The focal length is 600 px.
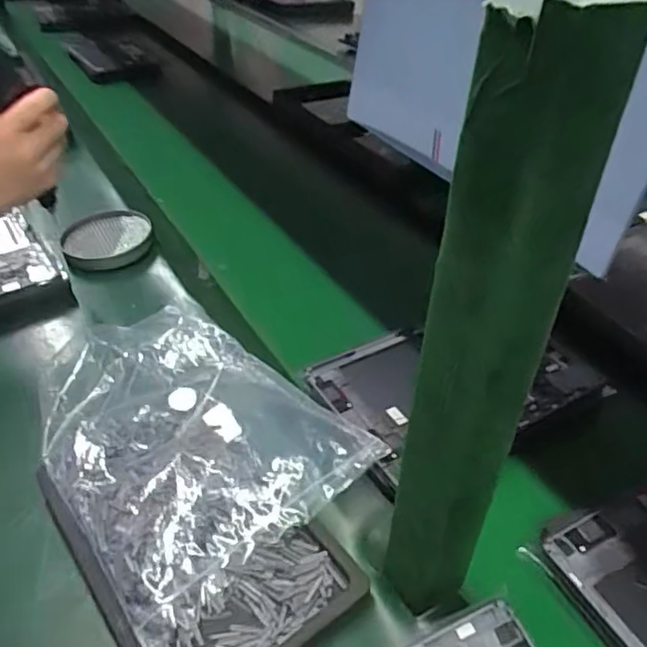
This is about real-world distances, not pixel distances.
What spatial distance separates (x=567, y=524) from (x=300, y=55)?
4.258 ft

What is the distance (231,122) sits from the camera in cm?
128.2

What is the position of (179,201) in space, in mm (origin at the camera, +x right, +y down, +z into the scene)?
(-303, -258, 1273)

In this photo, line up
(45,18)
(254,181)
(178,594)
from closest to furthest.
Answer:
1. (178,594)
2. (254,181)
3. (45,18)

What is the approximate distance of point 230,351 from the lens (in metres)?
0.626

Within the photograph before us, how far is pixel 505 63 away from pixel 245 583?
37.4cm

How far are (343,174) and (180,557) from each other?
91.6 centimetres

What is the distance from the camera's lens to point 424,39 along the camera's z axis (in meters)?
0.798

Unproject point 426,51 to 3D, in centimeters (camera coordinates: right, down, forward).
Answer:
(14.1, -37.1, 81.4)

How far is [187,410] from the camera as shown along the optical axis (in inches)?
21.65

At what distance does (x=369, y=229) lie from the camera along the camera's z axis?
1.326 m

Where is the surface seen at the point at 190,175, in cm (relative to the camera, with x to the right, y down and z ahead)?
(-26.6, -29.7, 120.9)

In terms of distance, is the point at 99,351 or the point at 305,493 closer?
the point at 305,493

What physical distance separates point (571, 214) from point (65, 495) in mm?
428

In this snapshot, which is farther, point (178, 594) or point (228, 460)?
point (228, 460)

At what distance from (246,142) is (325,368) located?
2.730ft

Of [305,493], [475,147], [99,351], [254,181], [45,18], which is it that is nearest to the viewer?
[475,147]

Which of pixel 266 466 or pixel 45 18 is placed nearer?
pixel 266 466

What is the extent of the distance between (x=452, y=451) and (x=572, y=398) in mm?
301

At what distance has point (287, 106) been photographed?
115.7 cm

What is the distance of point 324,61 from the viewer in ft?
4.728

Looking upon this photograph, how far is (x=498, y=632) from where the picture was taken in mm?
366

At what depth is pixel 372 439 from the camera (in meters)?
0.515
